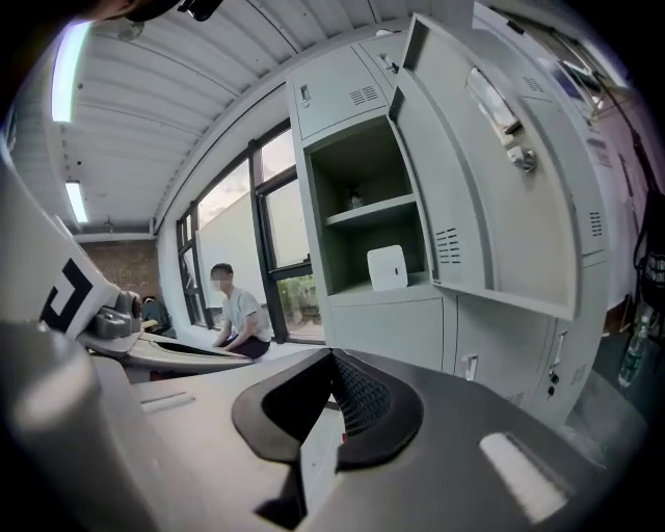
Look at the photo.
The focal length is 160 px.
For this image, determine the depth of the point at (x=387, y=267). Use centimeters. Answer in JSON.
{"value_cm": 33.0}
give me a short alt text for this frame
Fisheye wrist view of open metal locker
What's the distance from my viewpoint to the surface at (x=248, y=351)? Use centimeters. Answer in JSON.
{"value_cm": 104.5}
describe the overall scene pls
A fisheye view looks over a gripper toward a bank of pale metal lockers, one with its door open. A person in a light top sits by large dark-framed windows on the left. The ceiling is white and corrugated, with strip lights.
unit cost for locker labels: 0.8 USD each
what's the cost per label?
Each label costs 0.8 USD.
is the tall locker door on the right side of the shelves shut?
No, it's swung open.
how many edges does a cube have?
12 edges
